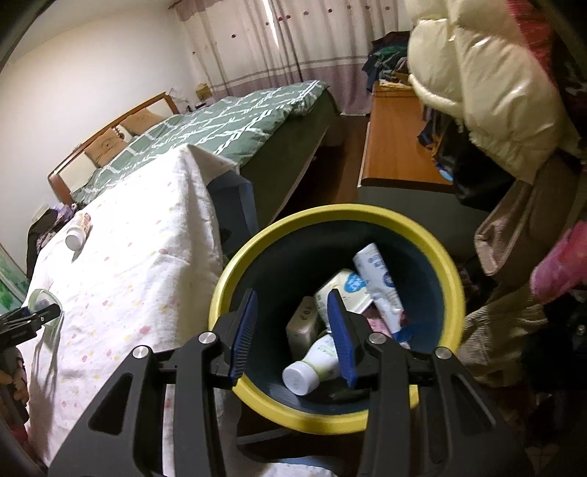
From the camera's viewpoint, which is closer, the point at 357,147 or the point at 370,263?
the point at 370,263

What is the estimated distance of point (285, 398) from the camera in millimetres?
181

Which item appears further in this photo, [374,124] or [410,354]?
[374,124]

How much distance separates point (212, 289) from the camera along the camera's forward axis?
0.820 feet

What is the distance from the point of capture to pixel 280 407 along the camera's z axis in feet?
0.425

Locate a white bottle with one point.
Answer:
(312, 365)

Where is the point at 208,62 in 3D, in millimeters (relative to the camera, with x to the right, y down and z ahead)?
(-1190, -2550, 2332)

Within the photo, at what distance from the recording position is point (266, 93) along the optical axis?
171.1 cm

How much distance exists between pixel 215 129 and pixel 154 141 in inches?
42.47

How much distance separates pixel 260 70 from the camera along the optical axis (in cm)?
231.0

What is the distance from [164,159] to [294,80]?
8.825ft

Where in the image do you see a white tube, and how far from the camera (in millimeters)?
(378, 283), 244 millimeters

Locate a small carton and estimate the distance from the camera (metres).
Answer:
(303, 325), 0.288 metres

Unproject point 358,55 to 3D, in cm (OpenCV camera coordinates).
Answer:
(76.0, -209.5, 183.4)

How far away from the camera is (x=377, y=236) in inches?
9.88

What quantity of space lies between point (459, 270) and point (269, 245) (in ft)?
1.880

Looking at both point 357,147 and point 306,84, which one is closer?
point 306,84

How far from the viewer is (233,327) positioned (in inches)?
3.42

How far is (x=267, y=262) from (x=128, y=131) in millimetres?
2761

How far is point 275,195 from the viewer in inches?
40.46
